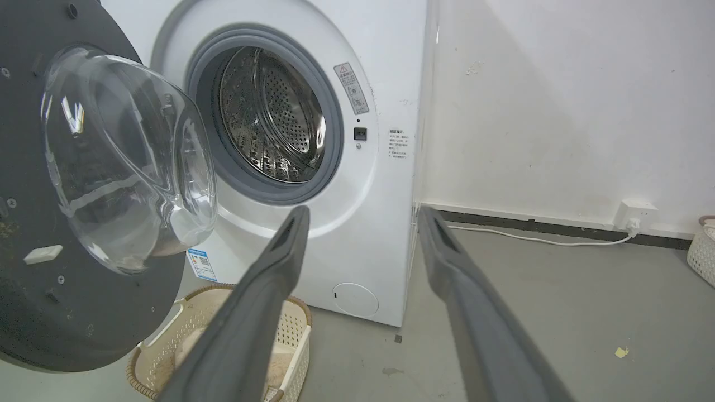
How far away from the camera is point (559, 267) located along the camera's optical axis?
0.83m

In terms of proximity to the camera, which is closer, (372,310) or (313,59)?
(313,59)

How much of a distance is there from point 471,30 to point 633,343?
0.88m

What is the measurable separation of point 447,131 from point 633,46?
514mm

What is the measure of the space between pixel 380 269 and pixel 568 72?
75.5 centimetres

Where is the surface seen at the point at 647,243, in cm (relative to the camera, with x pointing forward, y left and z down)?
(88.1, -98.9, 15.1)

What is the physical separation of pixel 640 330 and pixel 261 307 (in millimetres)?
948

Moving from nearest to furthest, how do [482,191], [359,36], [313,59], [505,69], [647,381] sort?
[359,36] → [313,59] → [647,381] → [505,69] → [482,191]

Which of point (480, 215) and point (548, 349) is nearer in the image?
point (548, 349)

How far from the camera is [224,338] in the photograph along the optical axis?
6.1 cm

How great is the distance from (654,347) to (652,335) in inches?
1.51

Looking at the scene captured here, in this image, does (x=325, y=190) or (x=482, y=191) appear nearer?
(x=325, y=190)

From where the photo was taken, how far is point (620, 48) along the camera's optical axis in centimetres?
67.9

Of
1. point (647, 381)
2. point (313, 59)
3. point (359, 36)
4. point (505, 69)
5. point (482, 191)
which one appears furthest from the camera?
point (482, 191)

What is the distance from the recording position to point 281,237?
0.10 meters

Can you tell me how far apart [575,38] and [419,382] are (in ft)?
3.07

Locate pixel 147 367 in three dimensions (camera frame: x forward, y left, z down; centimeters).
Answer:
(47.4, 37.5, 30.3)

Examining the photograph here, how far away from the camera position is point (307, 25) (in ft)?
1.33

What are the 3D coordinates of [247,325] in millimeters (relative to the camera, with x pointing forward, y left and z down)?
(66, 26, 31)

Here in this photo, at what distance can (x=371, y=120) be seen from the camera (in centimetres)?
44.3

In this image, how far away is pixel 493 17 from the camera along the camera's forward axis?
729 millimetres

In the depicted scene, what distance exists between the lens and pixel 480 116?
2.804 feet

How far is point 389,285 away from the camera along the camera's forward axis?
0.58 metres
